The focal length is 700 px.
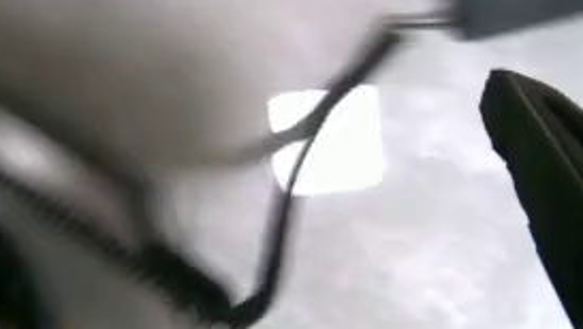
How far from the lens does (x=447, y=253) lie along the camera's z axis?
833 mm

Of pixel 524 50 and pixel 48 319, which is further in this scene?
pixel 524 50

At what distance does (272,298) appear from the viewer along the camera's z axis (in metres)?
0.82

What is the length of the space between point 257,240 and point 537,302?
325 millimetres

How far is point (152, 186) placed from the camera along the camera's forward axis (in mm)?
763

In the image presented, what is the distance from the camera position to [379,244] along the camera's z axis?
822mm

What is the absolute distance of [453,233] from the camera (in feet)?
2.71

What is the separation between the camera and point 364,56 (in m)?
0.74

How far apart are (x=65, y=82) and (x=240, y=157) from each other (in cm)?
20.5

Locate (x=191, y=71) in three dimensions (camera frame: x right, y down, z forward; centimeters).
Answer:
(-10.7, -9.8, 72.7)

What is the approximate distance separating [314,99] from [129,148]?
0.676 feet

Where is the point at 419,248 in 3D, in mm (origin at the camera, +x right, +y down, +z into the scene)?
(138, 92, 830)

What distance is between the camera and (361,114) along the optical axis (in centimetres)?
76.4

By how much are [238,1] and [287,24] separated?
0.06 meters

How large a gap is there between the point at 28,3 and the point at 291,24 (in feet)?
0.90

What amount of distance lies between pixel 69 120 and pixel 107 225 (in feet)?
0.79

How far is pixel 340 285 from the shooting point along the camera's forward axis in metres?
0.83

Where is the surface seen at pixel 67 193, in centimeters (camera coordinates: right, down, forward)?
(-16.8, 2.2, 50.9)

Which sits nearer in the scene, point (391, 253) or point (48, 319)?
point (48, 319)

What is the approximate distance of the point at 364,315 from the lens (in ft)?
2.79
